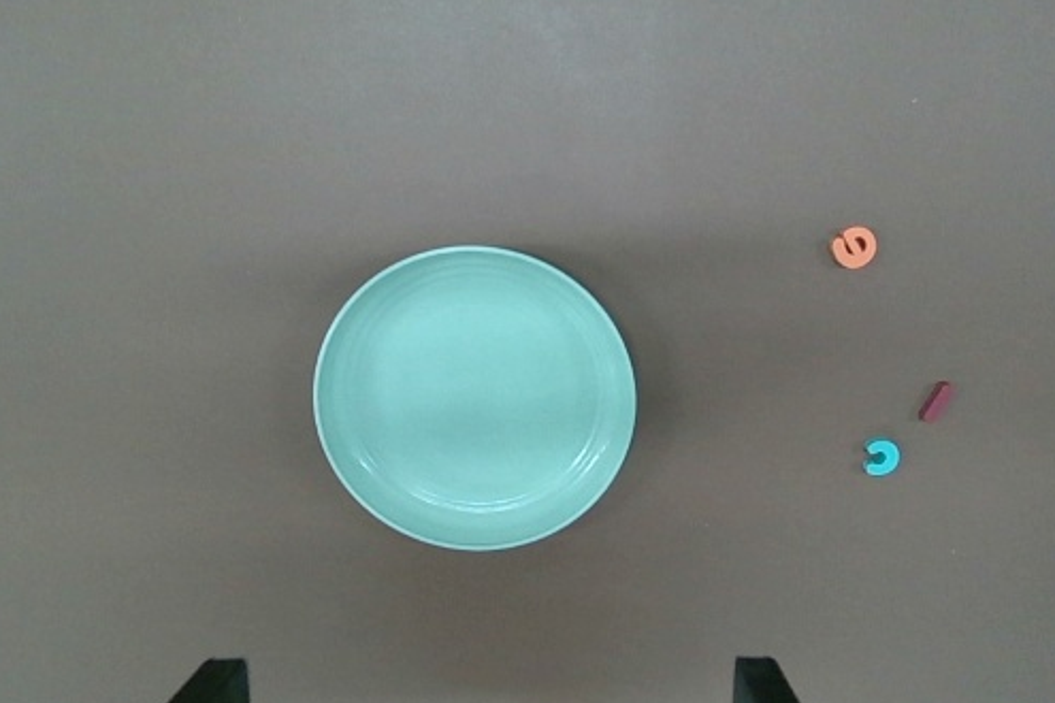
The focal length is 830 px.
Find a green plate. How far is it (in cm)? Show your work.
Pixel: (476, 399)
Edge pixels: (314, 398), (636, 398)
Size in the image = 636 - 314 = 322 px
Actual size ~ 19.7 cm
Depth = focal length * actual size / size in the image = 830 * 19.7 / 322 = 50.8 cm
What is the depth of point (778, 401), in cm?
53.7
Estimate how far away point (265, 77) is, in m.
0.475
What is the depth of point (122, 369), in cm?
52.5
